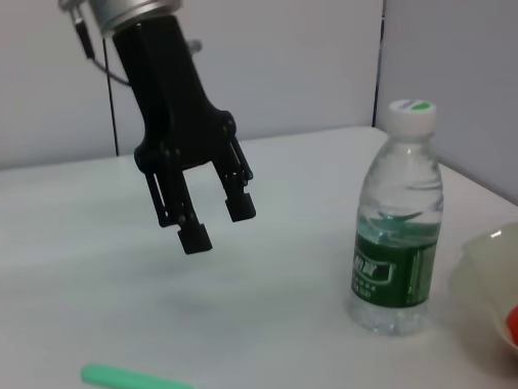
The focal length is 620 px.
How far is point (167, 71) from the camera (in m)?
0.41
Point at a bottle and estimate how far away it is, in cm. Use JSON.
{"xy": [400, 202], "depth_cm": 44.0}
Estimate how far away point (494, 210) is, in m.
0.69
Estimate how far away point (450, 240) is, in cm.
62.9
